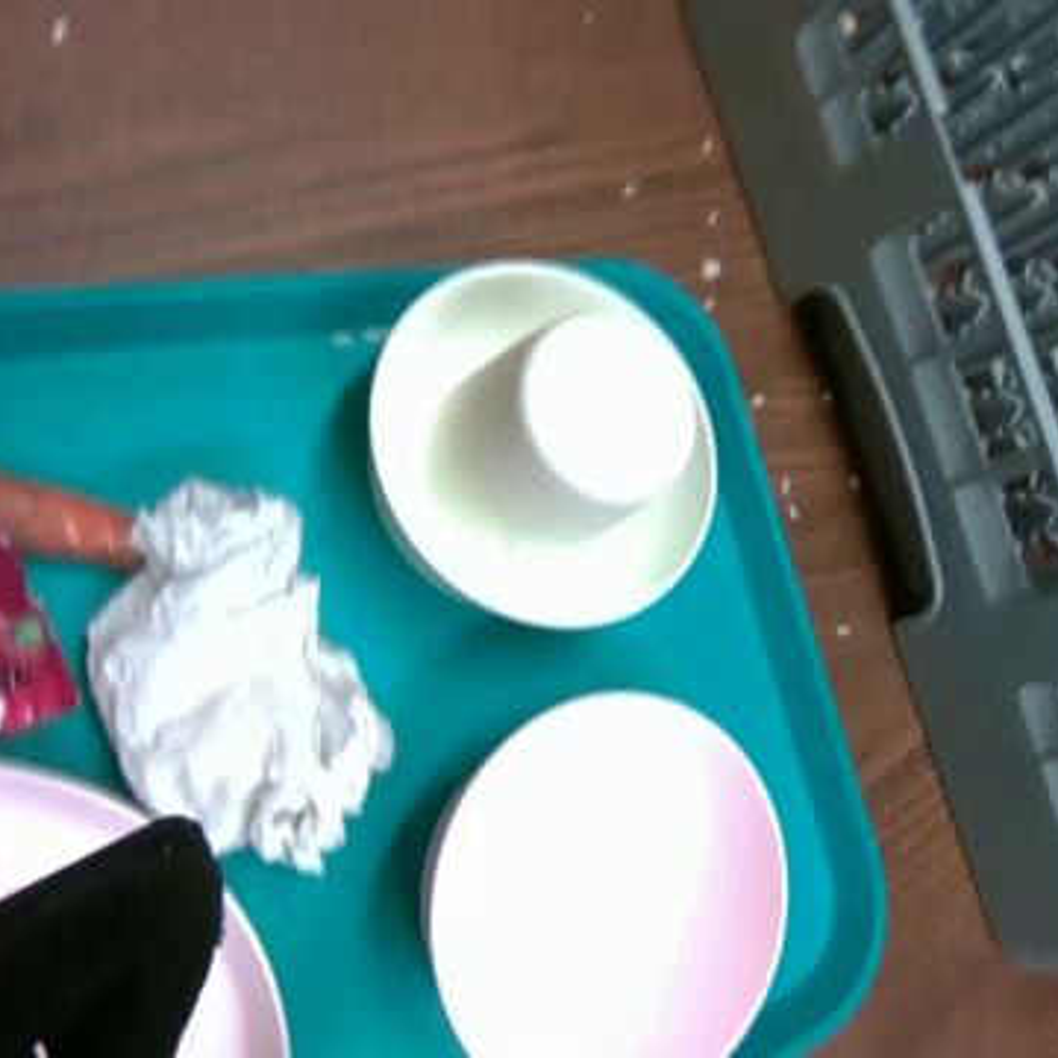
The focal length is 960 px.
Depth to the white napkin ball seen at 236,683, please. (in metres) 0.259 metres from the camera.
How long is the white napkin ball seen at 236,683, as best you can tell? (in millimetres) Maybe 108 millimetres.
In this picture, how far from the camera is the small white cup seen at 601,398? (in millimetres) I'd say 273 millimetres.
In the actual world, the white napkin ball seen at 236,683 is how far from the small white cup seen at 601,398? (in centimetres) I'd say 12.7 centimetres.
